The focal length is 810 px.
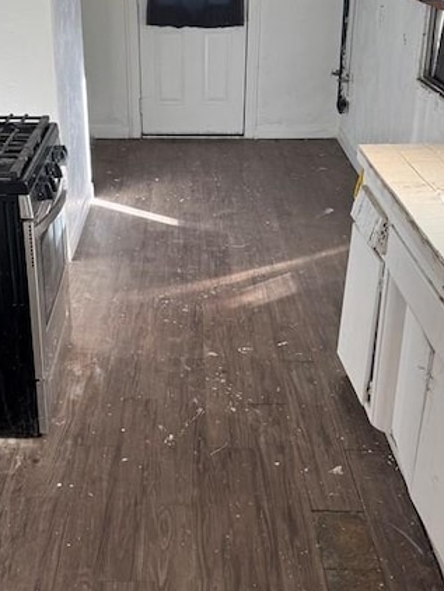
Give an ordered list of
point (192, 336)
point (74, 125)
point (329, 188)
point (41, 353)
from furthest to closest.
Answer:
point (329, 188) > point (74, 125) > point (192, 336) > point (41, 353)

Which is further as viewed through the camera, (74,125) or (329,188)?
(329,188)

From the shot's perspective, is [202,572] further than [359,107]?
No

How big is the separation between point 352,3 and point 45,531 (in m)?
4.75

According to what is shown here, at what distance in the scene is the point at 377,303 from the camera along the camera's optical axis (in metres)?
2.58

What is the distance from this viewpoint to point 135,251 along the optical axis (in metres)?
4.31

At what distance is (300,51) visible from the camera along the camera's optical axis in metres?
6.18

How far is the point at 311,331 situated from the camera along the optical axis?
11.5ft

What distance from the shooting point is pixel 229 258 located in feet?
13.9

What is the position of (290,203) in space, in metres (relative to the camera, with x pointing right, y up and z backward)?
(0.42, 0.57, -5.05)

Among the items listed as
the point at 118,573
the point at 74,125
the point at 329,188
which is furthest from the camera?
the point at 329,188

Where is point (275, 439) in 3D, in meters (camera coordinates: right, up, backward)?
(0.18, -0.49, -2.79)

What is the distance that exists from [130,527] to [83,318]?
1408 mm

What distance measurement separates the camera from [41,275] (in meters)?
2.62

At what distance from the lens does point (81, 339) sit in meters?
3.41

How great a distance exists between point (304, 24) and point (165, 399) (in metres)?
4.02

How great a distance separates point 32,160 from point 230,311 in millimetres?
1358

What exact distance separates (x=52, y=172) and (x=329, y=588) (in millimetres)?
1586

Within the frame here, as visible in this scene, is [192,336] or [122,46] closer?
[192,336]

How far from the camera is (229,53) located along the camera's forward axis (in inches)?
244

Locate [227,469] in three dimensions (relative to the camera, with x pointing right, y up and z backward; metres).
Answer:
(0.02, -0.57, -2.63)

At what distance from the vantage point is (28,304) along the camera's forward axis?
256cm

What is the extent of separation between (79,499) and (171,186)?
3161mm
